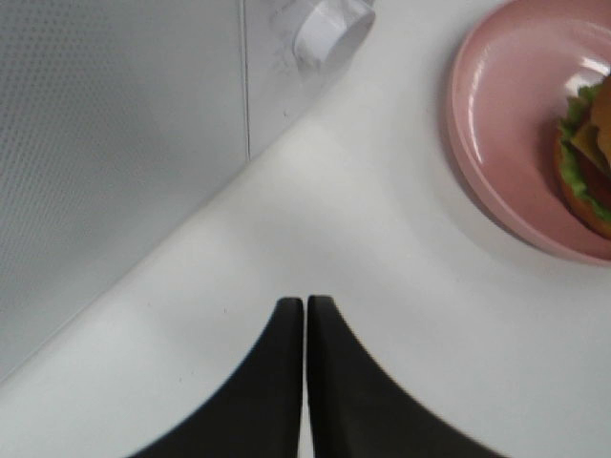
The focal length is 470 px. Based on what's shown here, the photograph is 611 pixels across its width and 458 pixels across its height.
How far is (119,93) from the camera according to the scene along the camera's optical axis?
161 millimetres

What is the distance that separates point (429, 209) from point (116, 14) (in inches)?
9.12

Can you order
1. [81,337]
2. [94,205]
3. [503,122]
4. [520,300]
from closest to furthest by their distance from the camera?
[94,205] → [81,337] → [520,300] → [503,122]

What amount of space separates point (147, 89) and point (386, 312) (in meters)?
0.20

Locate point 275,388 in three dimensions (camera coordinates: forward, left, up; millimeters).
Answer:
(76, 5, -29)

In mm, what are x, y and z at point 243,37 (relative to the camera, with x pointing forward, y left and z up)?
(198, 25, 71)

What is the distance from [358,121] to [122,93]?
19.4 cm

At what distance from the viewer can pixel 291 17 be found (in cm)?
21.3

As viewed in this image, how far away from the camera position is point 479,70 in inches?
13.95

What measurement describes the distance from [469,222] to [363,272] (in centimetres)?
8.0

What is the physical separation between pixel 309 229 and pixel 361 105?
0.320 ft

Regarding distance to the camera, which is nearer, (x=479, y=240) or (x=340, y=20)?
(x=340, y=20)

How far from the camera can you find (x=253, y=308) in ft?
0.95

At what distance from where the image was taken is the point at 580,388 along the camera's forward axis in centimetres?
29.4

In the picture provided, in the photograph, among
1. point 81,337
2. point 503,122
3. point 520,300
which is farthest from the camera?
point 503,122

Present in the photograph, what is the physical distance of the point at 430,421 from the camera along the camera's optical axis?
67 millimetres

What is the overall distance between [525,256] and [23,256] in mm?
287

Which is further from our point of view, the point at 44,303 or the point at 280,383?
the point at 44,303

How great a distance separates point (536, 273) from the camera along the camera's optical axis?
0.31 m

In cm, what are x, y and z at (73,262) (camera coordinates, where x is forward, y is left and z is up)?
(22.3, 10.8, -2.6)

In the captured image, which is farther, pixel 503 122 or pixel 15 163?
pixel 503 122

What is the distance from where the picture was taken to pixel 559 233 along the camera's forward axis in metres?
0.32

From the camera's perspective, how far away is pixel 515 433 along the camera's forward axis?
0.28m
